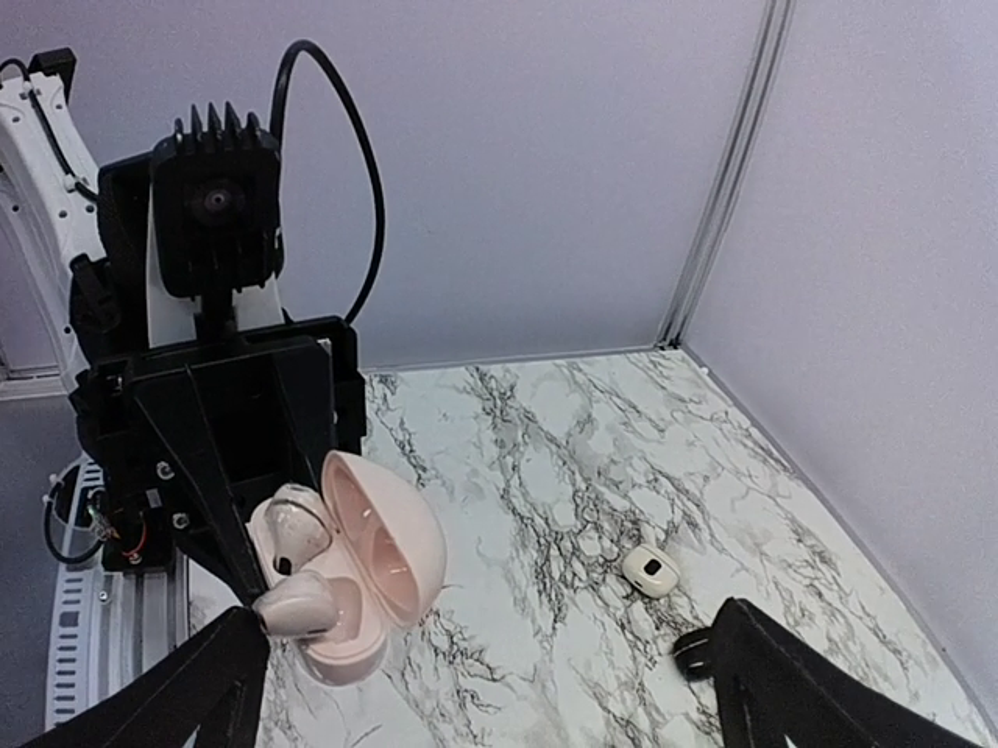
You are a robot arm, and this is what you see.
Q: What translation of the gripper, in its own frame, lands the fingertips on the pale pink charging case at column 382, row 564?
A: Left: 2.3 centimetres, then up: 0.2 centimetres, then forward: 1.9 centimetres.
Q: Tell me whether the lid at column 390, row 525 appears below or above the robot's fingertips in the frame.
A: Above.
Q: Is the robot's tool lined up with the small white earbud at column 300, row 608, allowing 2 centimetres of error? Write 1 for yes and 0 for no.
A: 0
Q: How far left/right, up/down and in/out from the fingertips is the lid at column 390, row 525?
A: Left: 2.1 centimetres, then up: 1.1 centimetres, then forward: 2.1 centimetres.
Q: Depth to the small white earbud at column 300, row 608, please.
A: 9.7 centimetres.
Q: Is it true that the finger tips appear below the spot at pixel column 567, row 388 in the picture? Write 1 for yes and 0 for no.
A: 1.
